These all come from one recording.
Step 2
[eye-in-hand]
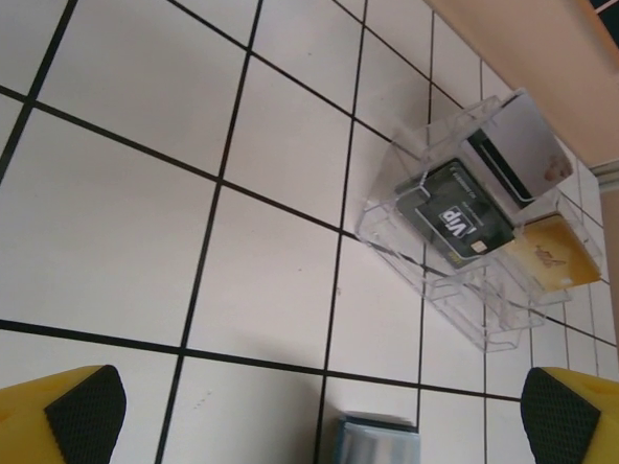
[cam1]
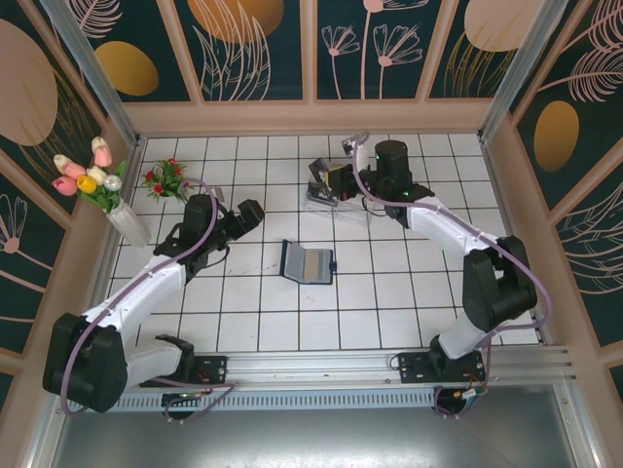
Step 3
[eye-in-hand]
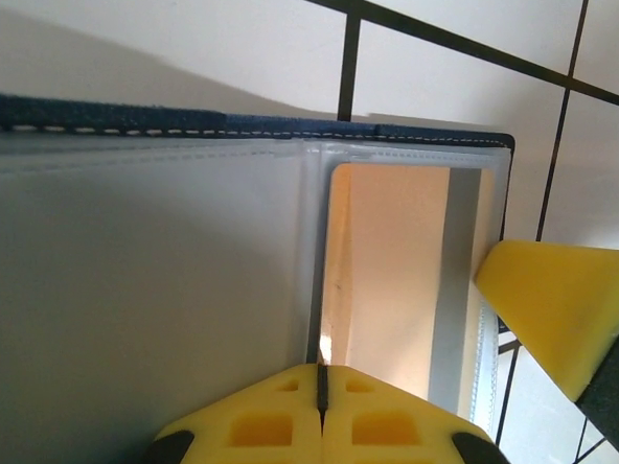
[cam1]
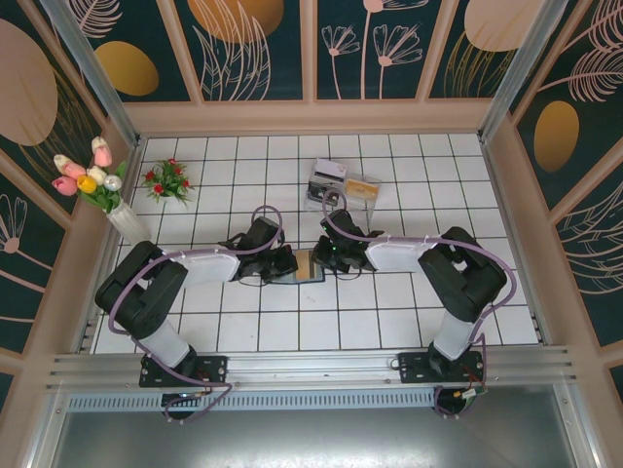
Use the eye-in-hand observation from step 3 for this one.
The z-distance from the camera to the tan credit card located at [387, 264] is 4.0 inches.
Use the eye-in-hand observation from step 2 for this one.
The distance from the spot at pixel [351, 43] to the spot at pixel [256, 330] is 10.1 inches.
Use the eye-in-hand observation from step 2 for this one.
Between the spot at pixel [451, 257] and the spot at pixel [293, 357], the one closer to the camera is the spot at pixel [293, 357].
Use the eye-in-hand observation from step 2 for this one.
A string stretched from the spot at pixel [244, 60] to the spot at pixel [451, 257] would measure 8.6 inches.
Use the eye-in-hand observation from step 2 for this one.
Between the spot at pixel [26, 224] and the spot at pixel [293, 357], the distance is 6.3 inches.
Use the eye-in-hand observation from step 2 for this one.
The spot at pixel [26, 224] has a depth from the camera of 7.3 inches.
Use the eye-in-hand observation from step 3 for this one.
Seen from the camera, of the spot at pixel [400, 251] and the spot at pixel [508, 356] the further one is the spot at pixel [508, 356].
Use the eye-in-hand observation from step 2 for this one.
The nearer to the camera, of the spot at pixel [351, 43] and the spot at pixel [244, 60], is the spot at pixel [244, 60].
